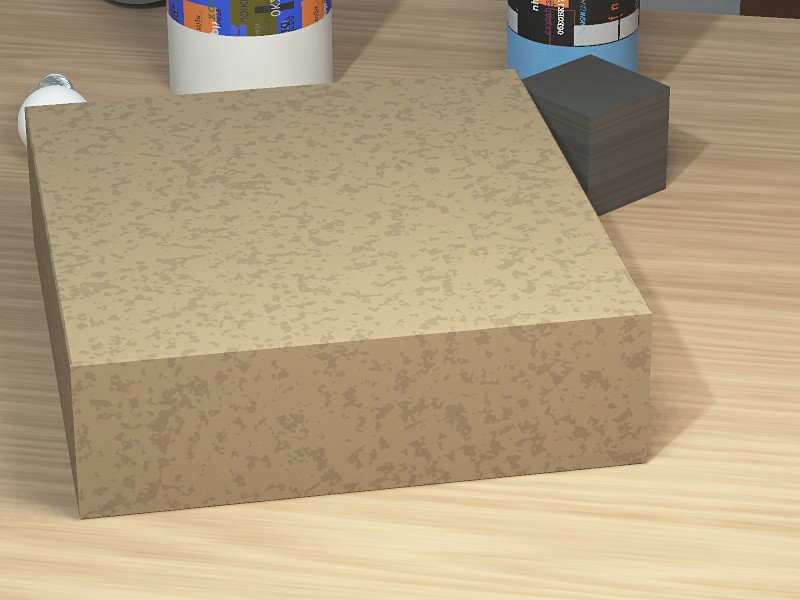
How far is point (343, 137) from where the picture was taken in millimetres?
1161

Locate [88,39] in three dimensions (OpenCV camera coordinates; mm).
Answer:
(-151, -126, 1416)

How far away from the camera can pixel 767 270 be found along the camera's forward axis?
119.4 cm

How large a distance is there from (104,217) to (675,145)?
0.314 meters

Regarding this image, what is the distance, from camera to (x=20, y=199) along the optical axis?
4.124 ft

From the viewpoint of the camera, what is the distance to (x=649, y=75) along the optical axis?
54.09 inches

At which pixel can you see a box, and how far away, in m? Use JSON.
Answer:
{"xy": [328, 294], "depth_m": 1.041}

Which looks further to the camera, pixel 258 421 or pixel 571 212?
pixel 571 212

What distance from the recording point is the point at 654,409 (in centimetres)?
109.3

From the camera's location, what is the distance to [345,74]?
137.6 centimetres

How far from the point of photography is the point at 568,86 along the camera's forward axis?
4.075 feet

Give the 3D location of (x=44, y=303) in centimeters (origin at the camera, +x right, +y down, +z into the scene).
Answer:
(-14.2, 0.1, 116.5)

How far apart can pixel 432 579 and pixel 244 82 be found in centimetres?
39.4

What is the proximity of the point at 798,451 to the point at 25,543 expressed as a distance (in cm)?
28.2

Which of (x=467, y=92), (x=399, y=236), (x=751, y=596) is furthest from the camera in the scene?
(x=467, y=92)

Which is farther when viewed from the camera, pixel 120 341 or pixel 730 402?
pixel 730 402

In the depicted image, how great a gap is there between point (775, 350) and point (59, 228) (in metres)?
0.280

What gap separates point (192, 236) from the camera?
1.083m
